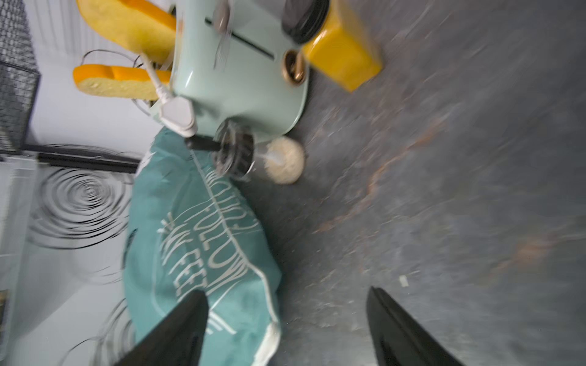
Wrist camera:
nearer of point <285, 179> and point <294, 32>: point <294, 32>
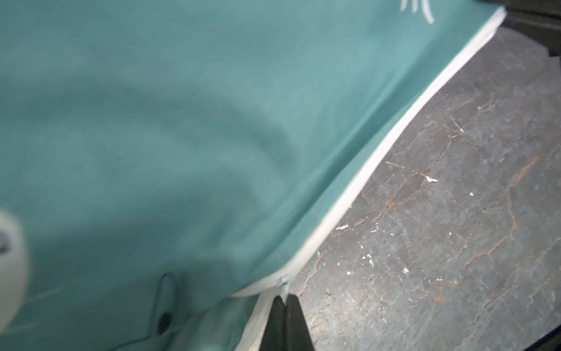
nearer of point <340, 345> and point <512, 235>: point <340, 345>
